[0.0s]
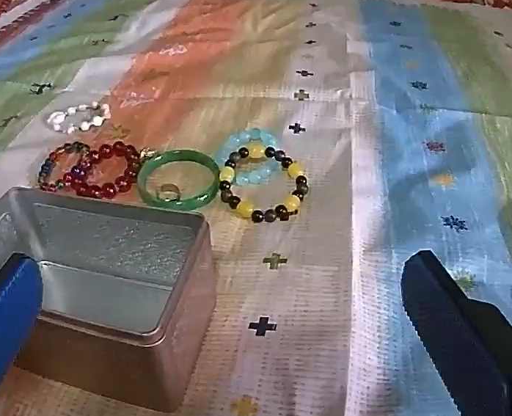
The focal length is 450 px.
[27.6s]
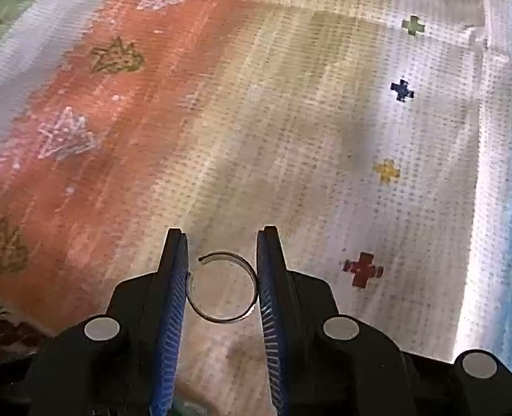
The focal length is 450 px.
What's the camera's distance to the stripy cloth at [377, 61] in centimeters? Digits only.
27.4

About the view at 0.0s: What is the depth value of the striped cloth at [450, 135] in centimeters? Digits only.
43.2

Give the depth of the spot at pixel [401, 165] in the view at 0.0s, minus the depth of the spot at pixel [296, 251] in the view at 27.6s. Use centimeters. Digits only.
17.1

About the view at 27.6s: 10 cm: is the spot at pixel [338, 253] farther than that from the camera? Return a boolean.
True

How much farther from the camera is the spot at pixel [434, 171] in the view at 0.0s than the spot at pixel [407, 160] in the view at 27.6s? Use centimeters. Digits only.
14.5

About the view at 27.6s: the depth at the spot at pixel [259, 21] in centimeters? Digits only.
29.6

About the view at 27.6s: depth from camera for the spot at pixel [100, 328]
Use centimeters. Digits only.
8.0

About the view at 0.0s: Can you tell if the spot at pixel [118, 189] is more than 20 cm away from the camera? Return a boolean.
True

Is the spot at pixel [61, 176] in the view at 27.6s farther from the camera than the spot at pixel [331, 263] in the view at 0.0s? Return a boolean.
False

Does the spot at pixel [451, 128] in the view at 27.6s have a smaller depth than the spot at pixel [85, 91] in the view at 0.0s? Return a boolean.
True

